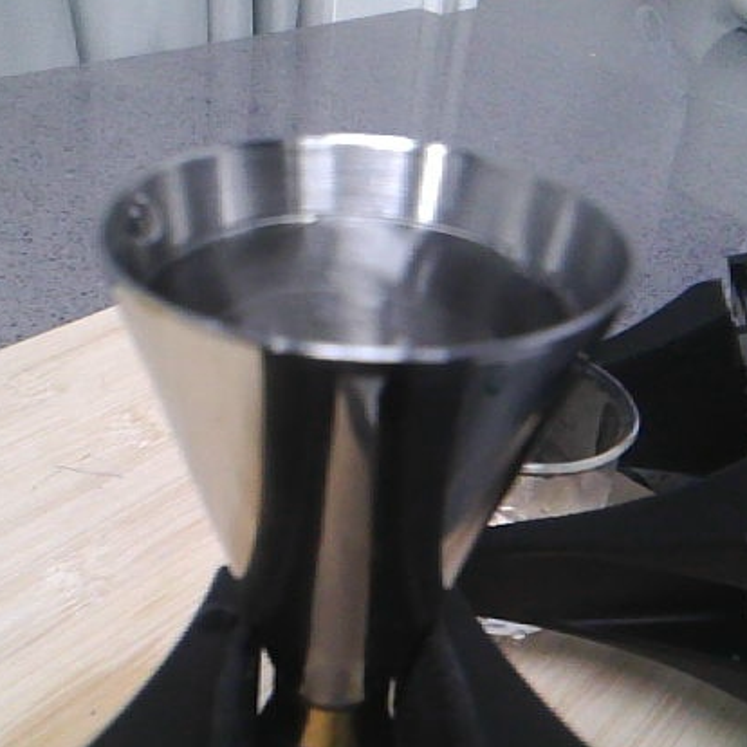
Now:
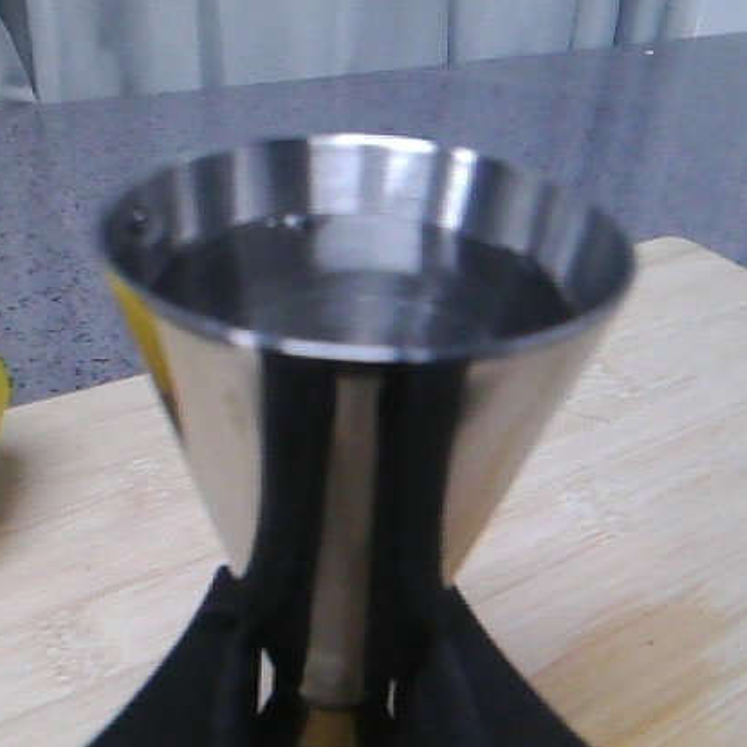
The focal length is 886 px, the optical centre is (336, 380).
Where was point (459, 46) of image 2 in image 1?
[90, 42]
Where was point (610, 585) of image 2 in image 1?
[75, 656]
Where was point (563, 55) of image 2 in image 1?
[202, 49]
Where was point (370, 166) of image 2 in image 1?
moved
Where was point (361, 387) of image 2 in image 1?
moved
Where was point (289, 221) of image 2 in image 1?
moved
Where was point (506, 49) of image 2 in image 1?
[142, 43]
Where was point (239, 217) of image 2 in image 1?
moved
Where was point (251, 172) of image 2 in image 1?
moved
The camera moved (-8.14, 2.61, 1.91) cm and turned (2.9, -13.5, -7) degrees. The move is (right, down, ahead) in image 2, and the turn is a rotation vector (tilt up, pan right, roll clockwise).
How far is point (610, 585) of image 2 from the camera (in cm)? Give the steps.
Same point in image 1: (75, 656)
Lens distortion: small
Corrected for the turn = (75, 656) rotated by (-2.9, 13.5, 7) degrees = (255, 672)
Shift in x = 255 - 610 = -355 px
Pixels from centre = 255 - 336 = -81 px
Depth = (focal length × move right - pixels from centre × move ahead) / shift = (886 × (-8.14) - (-81) × 1.91) / (-355) = (-7212.04 - (-154.71)) / (-355) = -7057.33 / (-355) = 19.9 cm
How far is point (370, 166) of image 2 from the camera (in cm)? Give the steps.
Same point in image 1: it moved, so can't triangulate
Estimated depth ≈ 9.8 cm
